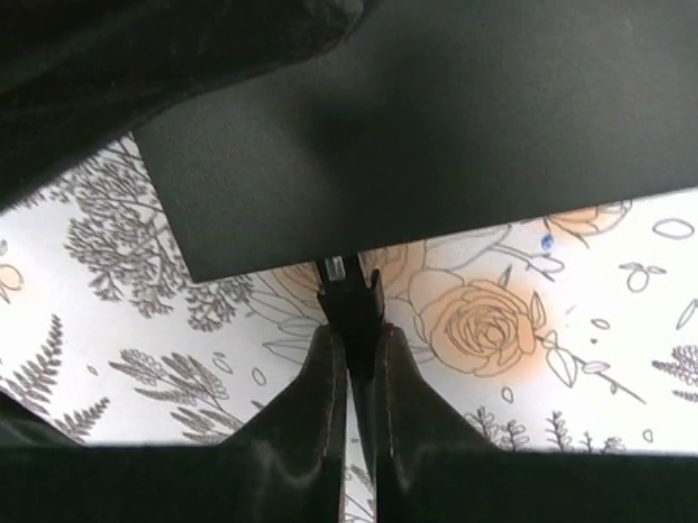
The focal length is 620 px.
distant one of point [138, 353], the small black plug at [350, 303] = Point [138, 353]
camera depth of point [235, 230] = 4.9 inches
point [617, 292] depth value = 5.4 inches
